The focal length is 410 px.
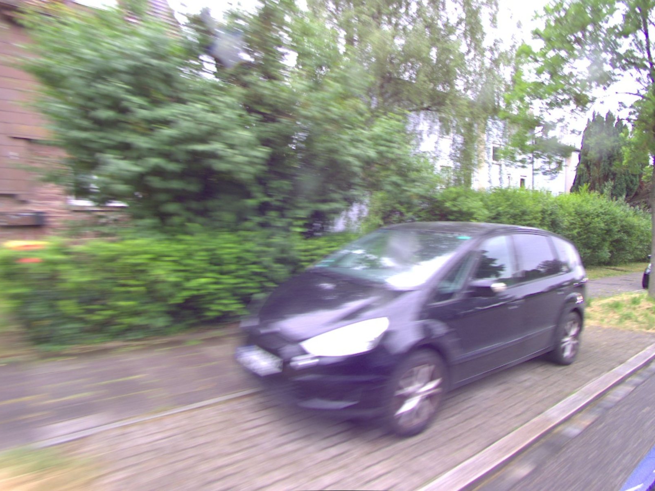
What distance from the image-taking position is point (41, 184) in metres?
6.21

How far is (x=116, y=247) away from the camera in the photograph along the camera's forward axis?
5106 millimetres

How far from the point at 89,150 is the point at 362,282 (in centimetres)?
458

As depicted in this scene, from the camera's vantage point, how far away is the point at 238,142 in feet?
17.9

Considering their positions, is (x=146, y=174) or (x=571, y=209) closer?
(x=146, y=174)

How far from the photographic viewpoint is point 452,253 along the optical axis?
347 cm

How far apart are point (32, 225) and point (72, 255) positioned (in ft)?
23.2

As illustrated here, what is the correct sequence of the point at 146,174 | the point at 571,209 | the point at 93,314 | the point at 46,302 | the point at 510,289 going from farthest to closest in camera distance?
the point at 571,209, the point at 146,174, the point at 93,314, the point at 46,302, the point at 510,289

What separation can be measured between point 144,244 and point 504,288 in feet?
14.3

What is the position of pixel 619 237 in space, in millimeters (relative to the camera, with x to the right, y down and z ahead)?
(15207, -402, 20488)

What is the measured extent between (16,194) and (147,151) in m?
7.41

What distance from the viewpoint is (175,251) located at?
214 inches

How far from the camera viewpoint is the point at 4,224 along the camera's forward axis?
1054 centimetres

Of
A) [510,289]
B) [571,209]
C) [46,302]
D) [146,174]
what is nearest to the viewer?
[510,289]

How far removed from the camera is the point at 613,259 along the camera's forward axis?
20682mm

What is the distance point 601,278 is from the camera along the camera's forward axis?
1428 centimetres

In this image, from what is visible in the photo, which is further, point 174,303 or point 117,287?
point 174,303

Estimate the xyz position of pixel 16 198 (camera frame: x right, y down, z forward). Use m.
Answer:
(-7.89, -1.16, 10.68)

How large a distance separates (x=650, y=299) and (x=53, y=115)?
1115 cm

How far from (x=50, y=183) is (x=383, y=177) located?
17.2ft

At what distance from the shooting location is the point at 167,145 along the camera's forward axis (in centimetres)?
535

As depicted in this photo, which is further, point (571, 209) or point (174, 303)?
point (571, 209)

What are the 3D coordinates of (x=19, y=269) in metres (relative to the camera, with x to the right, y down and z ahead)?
(-3.54, 0.27, 4.83)
